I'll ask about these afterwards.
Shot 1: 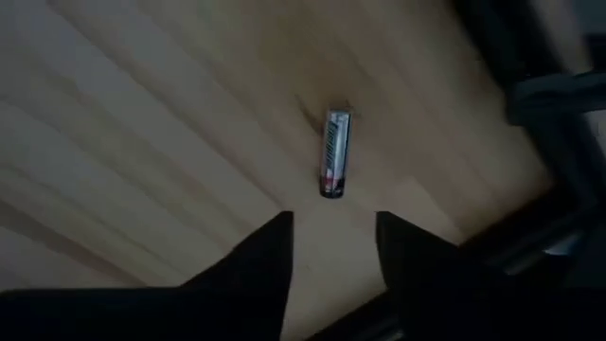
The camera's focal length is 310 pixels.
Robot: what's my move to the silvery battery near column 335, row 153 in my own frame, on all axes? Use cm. right by 0.6 centimetres, up by 0.7 centimetres, forward by 6.4 centimetres
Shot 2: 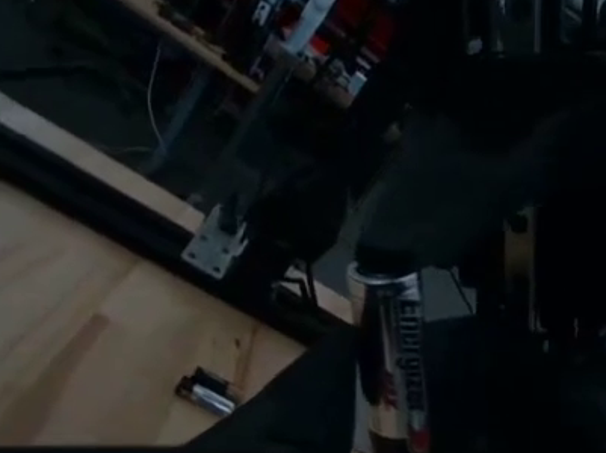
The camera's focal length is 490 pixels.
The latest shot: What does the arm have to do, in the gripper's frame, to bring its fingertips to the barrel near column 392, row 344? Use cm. left by 0.5 centimetres, up by 0.9 centimetres, back by 1.4 centimetres
